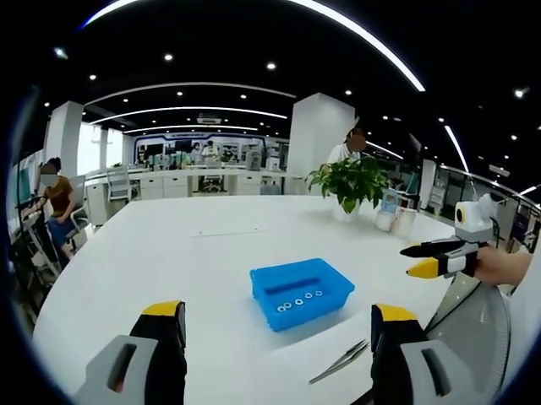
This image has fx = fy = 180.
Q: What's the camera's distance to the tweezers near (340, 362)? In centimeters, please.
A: 19.1 cm.
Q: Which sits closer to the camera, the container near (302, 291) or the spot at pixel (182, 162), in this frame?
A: The container near (302, 291).
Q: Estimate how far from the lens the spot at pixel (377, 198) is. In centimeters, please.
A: 73.7 cm.
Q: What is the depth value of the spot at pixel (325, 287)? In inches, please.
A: 14.3 in.
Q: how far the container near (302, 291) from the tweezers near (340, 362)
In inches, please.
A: 7.0 in.
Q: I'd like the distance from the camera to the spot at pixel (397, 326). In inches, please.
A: 2.6 in.
